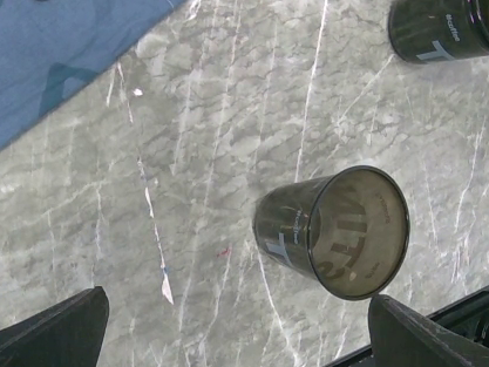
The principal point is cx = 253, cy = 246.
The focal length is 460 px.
Q1. Relative to the camera, what is the 3D location of the cup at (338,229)? Give three values in centimeters along the axes x right, y down, z forward.
A1. 6.8, -1.4, 37.3

